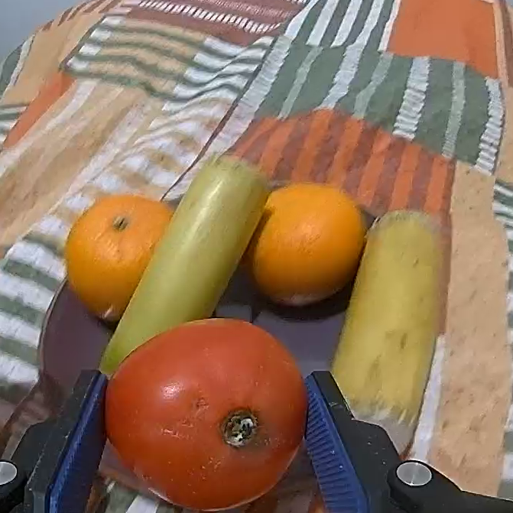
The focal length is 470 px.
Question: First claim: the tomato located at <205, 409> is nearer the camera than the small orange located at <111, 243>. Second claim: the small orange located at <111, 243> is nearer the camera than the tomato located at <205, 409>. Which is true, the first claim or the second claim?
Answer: The first claim

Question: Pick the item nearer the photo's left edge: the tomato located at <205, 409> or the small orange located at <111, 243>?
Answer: The small orange

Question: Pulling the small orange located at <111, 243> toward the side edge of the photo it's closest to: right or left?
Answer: Left

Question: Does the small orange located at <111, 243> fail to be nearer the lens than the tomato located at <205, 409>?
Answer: Yes

